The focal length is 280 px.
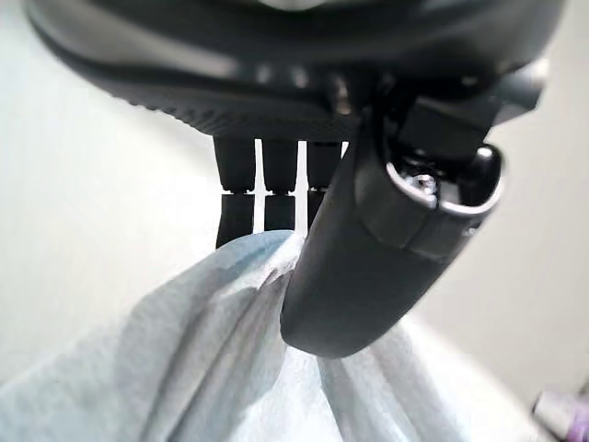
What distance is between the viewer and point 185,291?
0.15m

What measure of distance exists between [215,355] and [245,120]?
13.1 centimetres

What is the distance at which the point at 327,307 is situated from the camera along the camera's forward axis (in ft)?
0.26

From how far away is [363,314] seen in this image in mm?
78

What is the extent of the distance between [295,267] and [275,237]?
70mm

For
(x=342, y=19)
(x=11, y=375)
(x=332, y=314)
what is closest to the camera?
(x=342, y=19)

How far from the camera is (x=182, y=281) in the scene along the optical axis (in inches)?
5.82

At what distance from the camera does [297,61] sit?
4.7cm

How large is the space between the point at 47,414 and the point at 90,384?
0.070 feet

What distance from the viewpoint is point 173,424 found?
0.471ft

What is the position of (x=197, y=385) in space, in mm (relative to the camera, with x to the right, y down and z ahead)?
(-58, 80, 146)

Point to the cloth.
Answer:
(231, 350)

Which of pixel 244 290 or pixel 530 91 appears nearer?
pixel 530 91

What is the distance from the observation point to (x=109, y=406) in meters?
0.13

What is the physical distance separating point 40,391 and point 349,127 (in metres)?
0.19

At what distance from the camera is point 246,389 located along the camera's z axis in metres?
0.15

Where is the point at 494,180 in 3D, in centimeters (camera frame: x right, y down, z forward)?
(3.5, -1.0, 5.3)

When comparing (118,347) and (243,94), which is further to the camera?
(118,347)
